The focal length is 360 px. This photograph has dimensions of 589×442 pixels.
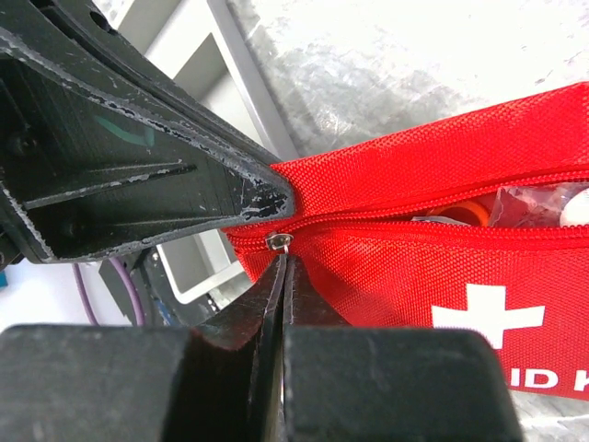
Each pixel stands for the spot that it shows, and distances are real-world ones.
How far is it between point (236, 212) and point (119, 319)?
35.2 cm

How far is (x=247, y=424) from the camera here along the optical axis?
6.3 cm

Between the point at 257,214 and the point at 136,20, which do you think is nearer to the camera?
the point at 257,214

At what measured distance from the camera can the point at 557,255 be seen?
0.118 m

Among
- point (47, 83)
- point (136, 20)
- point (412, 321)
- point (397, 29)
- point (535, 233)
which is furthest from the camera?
point (136, 20)

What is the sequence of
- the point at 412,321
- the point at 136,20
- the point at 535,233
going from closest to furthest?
the point at 535,233, the point at 412,321, the point at 136,20

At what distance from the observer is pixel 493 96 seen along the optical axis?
178 mm

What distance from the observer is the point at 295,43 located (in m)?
0.240

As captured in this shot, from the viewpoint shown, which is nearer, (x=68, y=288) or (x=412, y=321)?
(x=412, y=321)

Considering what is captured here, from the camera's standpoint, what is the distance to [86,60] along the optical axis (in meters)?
0.095

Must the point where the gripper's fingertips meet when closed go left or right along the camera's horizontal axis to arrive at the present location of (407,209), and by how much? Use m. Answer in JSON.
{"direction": "right", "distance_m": 0.043}

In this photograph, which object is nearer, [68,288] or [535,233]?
[535,233]

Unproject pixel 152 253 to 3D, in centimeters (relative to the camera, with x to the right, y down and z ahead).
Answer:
(-14.5, 3.4, 35.1)

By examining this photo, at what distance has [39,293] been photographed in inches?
20.68

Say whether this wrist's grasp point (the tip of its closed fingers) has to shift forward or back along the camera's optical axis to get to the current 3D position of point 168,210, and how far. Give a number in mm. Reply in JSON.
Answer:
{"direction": "back", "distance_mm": 26}

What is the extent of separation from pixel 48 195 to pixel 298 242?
0.084m

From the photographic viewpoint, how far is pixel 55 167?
11.3 cm

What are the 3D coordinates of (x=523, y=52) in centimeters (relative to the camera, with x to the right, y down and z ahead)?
(10.5, -7.8, 16.9)

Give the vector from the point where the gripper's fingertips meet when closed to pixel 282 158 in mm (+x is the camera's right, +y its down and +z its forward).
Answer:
(-6, -55, 72)

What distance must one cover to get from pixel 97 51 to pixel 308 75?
0.157m

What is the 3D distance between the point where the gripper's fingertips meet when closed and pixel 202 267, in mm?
176

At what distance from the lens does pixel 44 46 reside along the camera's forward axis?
0.088 meters

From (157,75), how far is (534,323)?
157mm

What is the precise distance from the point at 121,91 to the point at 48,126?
2.8 centimetres

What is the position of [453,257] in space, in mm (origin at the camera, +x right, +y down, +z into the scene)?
(52, 13, 124)

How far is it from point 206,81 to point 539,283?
252 mm

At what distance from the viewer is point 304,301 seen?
9.4 cm
